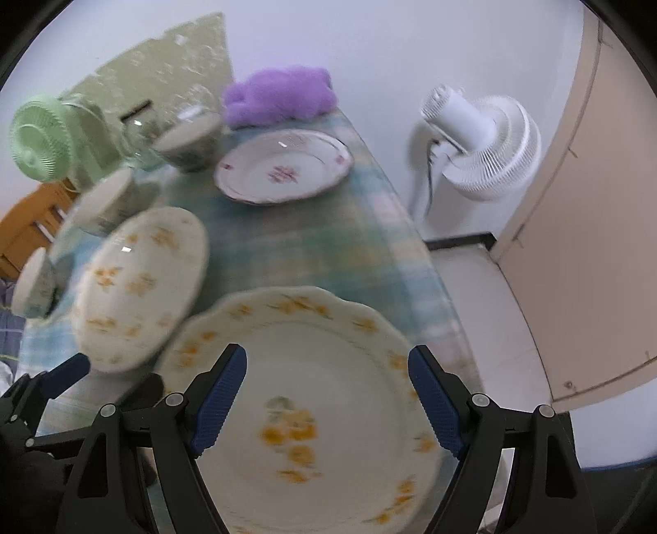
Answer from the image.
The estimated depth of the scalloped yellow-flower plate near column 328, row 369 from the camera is 18.6 centimeters.
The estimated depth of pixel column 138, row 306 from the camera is 22.1 centimeters.
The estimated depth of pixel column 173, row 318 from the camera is 18.3 centimeters.
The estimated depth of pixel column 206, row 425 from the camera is 6.8 centimeters.
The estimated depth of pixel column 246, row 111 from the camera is 38.8 centimeters.
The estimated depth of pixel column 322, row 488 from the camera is 14.0 centimeters.
